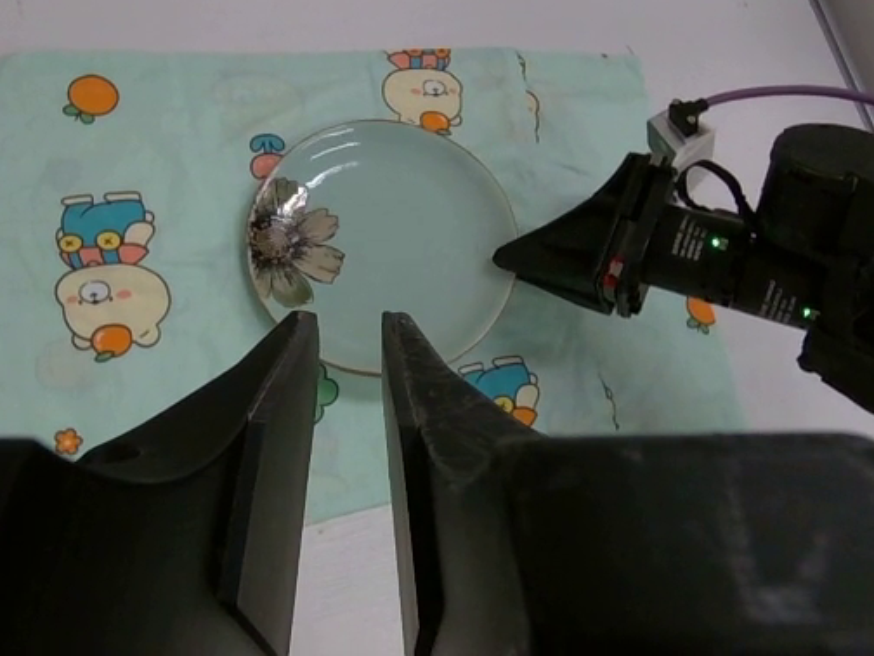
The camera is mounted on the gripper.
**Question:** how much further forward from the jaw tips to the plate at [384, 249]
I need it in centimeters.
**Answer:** 24.8 centimetres

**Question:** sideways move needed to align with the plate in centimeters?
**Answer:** 1.5 centimetres right

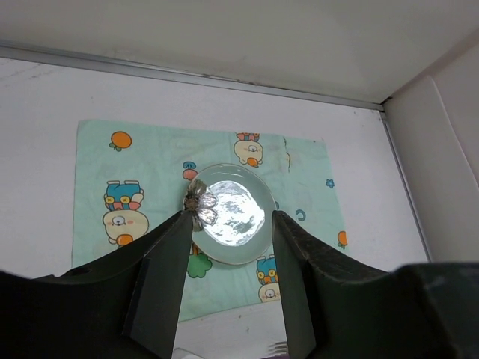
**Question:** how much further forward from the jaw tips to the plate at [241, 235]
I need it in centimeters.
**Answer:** 20.2 centimetres

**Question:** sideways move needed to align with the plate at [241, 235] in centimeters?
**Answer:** 0.6 centimetres right

